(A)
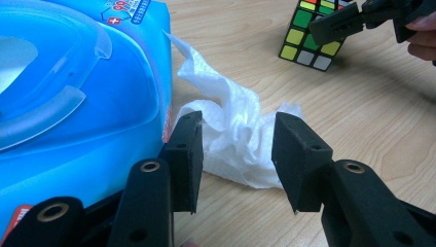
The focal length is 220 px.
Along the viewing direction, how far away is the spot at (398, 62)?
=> 290mm
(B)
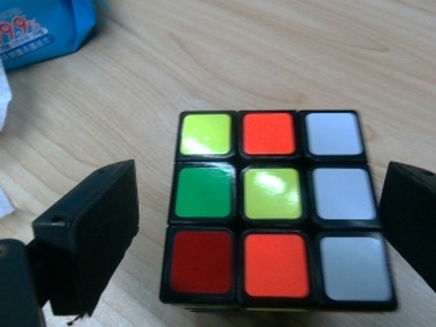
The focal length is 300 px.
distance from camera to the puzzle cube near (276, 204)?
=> 73mm
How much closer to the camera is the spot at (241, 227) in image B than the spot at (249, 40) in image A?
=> 193mm
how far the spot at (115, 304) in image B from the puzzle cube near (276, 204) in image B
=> 87mm
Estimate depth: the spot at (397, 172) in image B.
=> 82mm
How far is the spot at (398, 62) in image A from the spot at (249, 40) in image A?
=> 201mm
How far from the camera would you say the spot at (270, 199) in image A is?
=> 142mm
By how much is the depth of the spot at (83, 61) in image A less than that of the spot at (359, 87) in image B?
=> 63mm
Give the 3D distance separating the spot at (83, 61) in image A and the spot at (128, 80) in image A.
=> 21mm
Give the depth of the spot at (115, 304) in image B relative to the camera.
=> 121mm
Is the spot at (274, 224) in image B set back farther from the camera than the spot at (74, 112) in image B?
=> no
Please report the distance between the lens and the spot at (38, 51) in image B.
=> 179mm
